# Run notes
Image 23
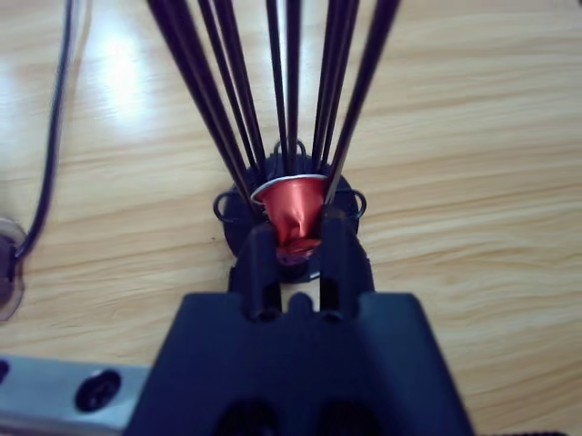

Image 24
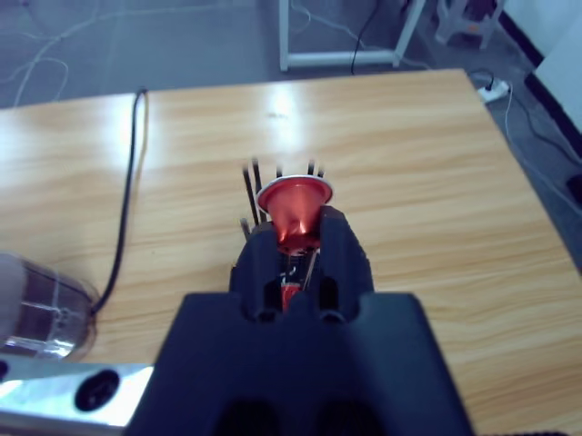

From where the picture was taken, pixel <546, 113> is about one hundred forty-seven centimetres away.
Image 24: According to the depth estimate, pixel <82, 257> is thirty-four centimetres from the camera.
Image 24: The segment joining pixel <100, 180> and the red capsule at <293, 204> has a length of thirty-nine centimetres.
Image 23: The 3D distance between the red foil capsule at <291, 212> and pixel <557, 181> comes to twenty-eight centimetres.
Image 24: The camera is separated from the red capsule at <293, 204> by twelve centimetres.
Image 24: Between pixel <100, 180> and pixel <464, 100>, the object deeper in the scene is pixel <464, 100>.
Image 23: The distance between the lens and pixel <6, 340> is twenty centimetres.
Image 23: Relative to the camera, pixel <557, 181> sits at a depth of twenty-four centimetres.
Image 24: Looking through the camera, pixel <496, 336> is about thirty-two centimetres away.
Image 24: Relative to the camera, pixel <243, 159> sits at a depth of forty-one centimetres.
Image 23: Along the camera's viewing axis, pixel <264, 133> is twenty-five centimetres out.
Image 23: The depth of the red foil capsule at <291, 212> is eleven centimetres.
